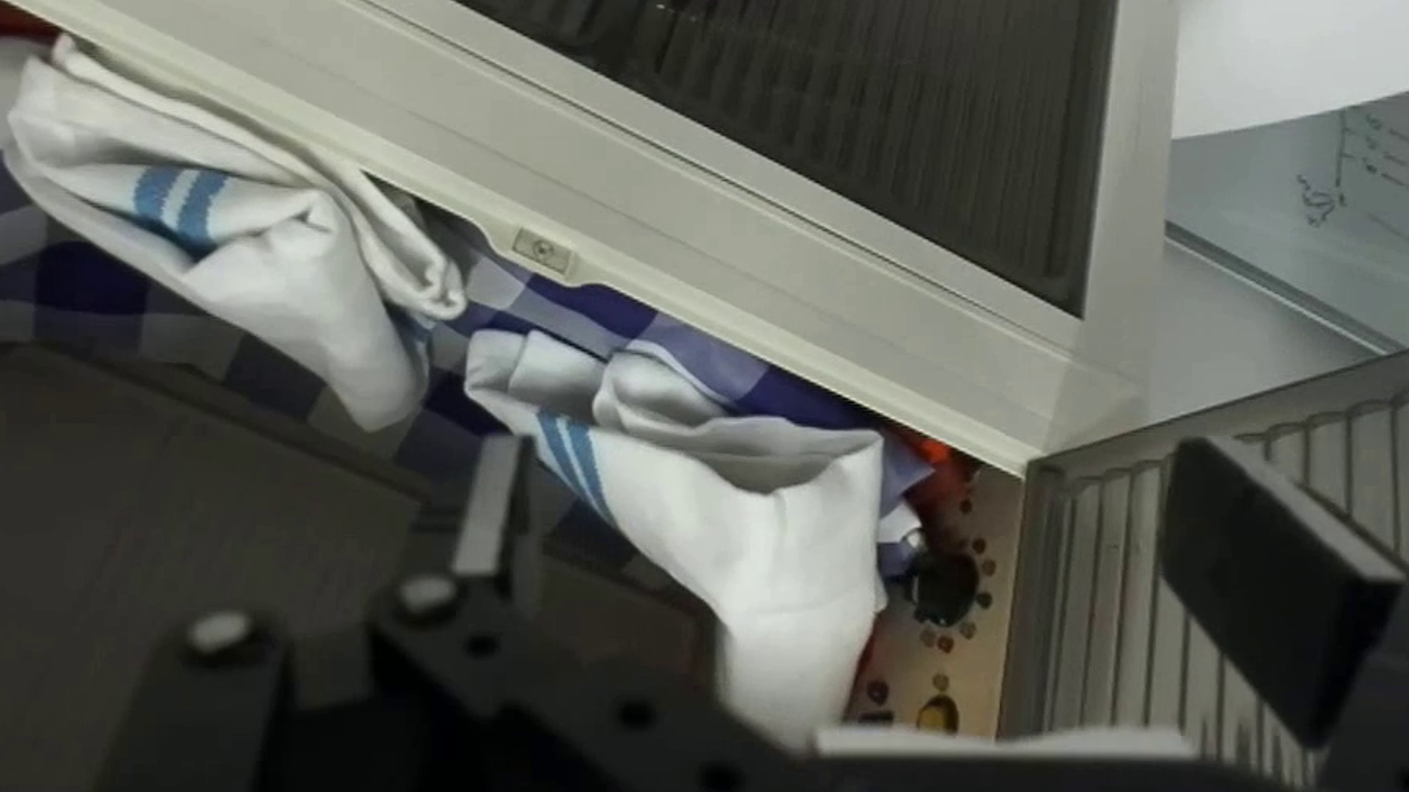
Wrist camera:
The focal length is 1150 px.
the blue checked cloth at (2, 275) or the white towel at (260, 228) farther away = blue checked cloth
